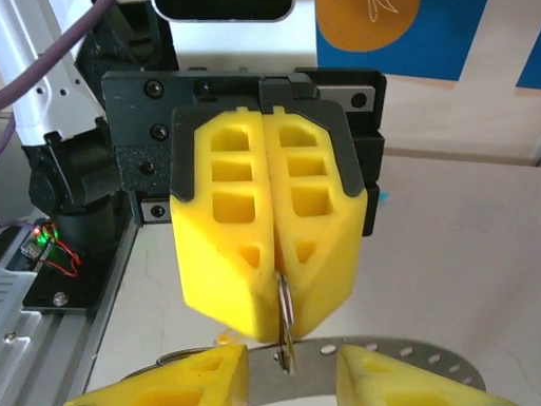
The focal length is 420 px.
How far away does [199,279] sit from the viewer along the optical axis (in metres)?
0.102

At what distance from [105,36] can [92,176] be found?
0.581 ft

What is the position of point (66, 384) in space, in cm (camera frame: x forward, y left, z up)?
(35.0, 17.1, -15.3)

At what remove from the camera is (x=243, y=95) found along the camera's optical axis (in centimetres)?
14.4

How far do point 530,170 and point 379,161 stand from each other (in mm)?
729

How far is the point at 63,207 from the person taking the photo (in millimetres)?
400

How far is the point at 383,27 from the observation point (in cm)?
65.0

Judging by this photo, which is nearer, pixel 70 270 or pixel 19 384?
pixel 19 384

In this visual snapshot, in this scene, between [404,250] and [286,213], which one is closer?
[286,213]

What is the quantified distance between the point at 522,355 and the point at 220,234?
440mm

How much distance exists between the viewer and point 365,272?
0.487m

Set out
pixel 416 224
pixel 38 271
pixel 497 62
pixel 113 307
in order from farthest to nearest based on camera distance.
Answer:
1. pixel 497 62
2. pixel 416 224
3. pixel 38 271
4. pixel 113 307

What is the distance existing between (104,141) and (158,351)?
20.2cm

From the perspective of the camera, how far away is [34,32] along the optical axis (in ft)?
1.135

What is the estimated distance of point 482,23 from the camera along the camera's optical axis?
2.134ft

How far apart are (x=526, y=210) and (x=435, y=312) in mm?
310

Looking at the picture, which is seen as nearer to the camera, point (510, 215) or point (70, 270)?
point (70, 270)

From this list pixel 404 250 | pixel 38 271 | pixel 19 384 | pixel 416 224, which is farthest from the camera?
pixel 416 224

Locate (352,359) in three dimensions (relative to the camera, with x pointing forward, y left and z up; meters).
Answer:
(0.080, -0.016, -0.031)

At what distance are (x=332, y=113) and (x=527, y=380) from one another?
40.1cm

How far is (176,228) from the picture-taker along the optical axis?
101 millimetres

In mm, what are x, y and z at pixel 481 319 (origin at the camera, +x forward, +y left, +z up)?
(444, -234, -129)

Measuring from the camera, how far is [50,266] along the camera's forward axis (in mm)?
435
